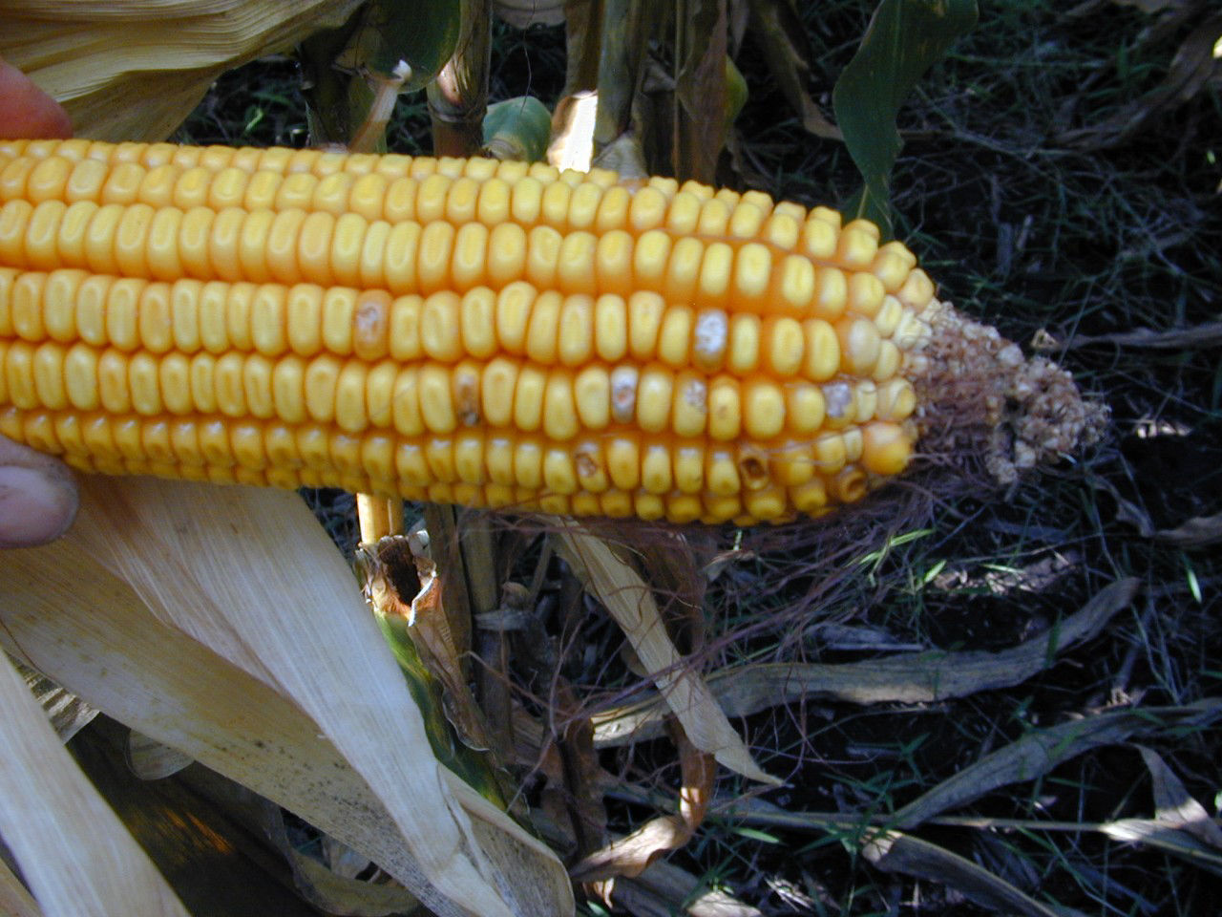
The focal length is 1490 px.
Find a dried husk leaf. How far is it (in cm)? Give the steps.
Location: (876, 676)
Edges: (594, 728), (1133, 596)
Size in pixels = √((1133 - 594)² + (728 - 596)²) = 555 px
Physical size ≈ 22.0 cm
Depth = focal length · physical size / size in pixels = 1490 · 22.0 / 555 = 59.1 cm
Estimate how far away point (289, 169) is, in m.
0.374
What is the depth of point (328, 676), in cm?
40.9
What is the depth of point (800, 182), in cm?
75.1
